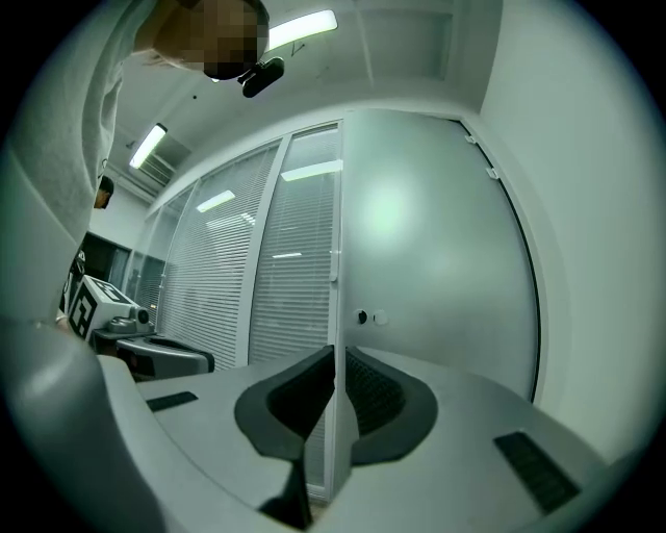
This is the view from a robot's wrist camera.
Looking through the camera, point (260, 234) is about 78.0 centimetres away.
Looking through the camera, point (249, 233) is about 81.5 centimetres away.
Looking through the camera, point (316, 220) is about 71.9 centimetres away.
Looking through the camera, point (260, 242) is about 76.5 centimetres away.
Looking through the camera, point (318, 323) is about 57.1 centimetres away.
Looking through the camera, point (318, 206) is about 74.0 centimetres away.
